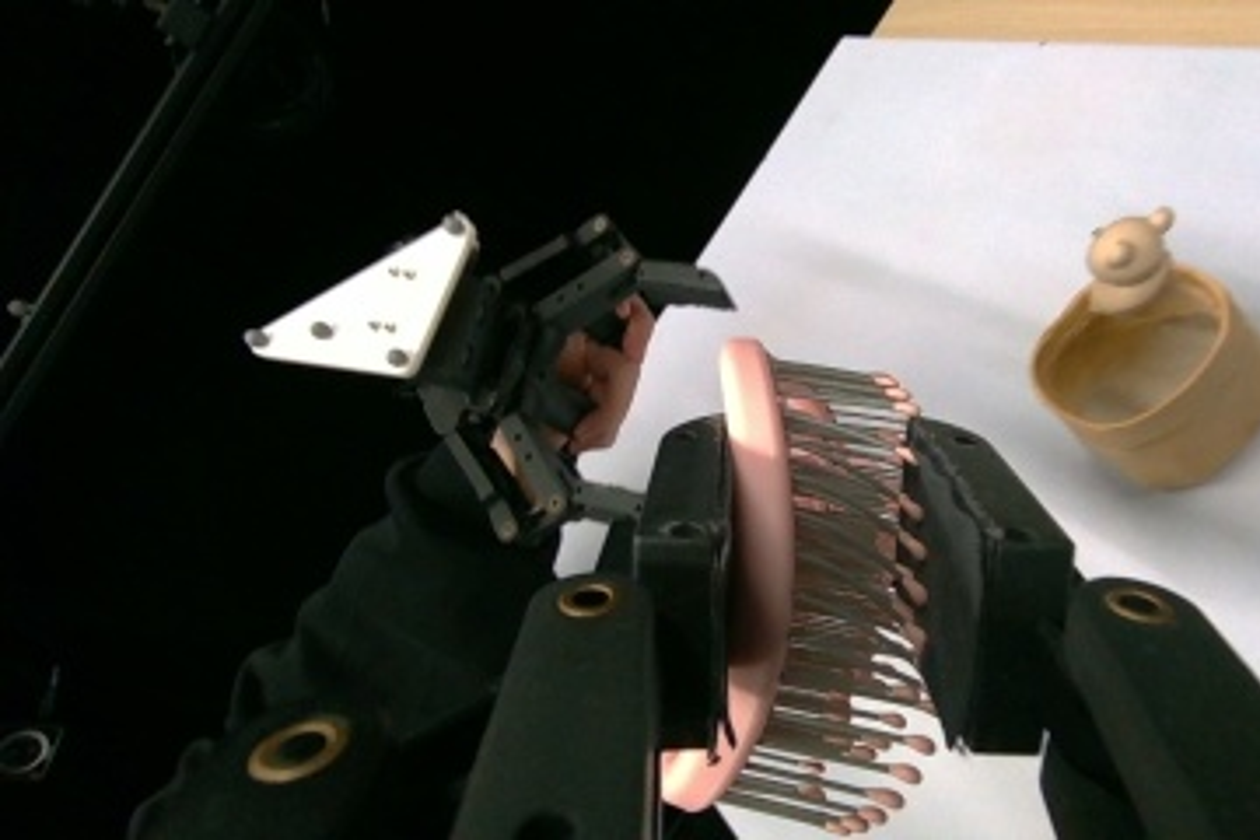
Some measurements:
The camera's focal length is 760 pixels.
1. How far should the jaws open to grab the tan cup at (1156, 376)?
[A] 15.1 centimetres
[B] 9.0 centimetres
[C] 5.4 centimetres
[B]
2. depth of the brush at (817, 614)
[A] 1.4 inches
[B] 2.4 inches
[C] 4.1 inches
[C]
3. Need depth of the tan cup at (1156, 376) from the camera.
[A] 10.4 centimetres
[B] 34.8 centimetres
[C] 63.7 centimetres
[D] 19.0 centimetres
[B]
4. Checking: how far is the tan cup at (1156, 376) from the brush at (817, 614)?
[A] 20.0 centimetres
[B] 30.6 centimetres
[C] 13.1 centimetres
[B]
